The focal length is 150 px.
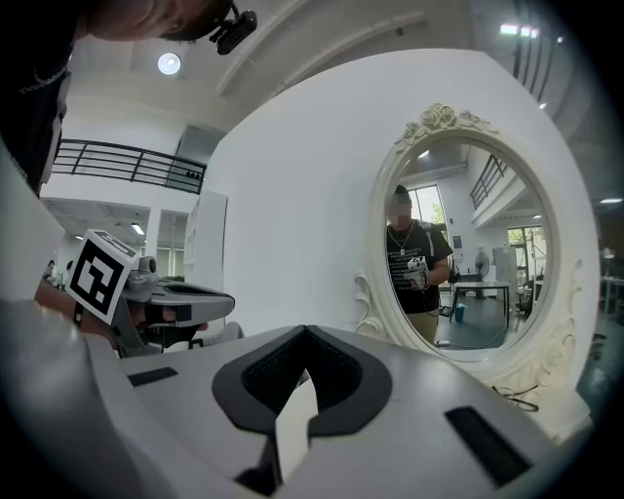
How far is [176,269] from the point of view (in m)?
3.37

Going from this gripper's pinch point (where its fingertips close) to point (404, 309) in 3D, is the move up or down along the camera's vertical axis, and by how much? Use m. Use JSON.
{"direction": "down", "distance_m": 0.093}

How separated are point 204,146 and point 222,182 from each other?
137.11 inches

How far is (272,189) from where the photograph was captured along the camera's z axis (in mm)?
751

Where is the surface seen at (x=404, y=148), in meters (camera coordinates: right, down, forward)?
(0.252, -0.274, 0.302)

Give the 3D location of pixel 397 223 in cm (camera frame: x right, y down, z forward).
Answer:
(23.4, -7.5, 35.1)

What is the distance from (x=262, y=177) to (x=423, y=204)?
850mm

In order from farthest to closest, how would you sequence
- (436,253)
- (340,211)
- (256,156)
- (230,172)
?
1. (230,172)
2. (256,156)
3. (340,211)
4. (436,253)

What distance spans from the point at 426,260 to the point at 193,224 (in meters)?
1.75

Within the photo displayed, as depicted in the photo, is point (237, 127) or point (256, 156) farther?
point (237, 127)

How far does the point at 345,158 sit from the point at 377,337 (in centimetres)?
58.0

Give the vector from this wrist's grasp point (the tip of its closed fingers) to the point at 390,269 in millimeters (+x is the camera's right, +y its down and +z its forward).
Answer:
(217, -8, 243)

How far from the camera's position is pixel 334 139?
19.74 inches

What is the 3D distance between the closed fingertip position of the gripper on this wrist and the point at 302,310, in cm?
47.6

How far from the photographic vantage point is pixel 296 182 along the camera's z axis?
0.62m

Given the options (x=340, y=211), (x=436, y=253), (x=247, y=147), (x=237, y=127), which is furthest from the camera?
(x=237, y=127)

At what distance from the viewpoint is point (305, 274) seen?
55.2 cm

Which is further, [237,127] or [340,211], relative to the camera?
[237,127]

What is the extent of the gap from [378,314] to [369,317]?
1.22 inches

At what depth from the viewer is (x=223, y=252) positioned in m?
1.17

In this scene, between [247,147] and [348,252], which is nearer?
[348,252]

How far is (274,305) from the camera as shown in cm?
66.6

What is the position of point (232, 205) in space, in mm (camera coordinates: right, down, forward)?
(-641, -397, 1133)

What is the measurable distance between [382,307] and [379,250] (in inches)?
5.56

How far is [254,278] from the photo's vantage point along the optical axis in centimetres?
79.5

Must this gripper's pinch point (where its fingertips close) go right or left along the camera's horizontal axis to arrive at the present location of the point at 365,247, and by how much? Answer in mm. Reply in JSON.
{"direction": "right", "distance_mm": 160}

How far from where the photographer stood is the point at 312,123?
0.59 metres
